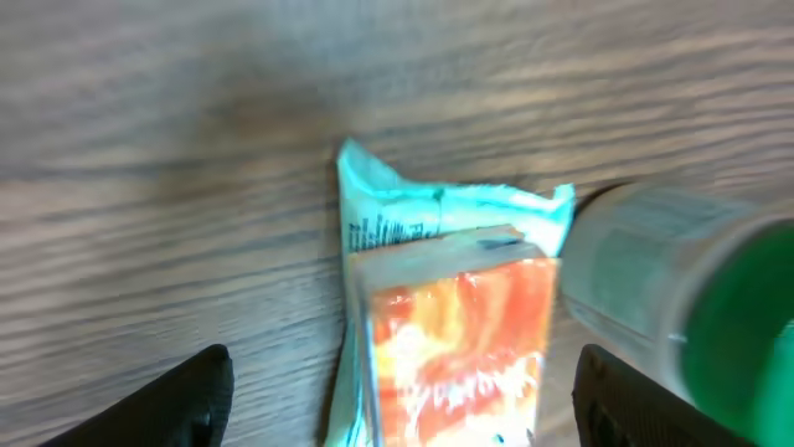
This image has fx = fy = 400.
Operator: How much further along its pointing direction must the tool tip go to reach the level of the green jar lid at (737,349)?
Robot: 0.9 cm
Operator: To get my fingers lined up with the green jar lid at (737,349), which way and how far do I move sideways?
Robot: Right 9.0 cm
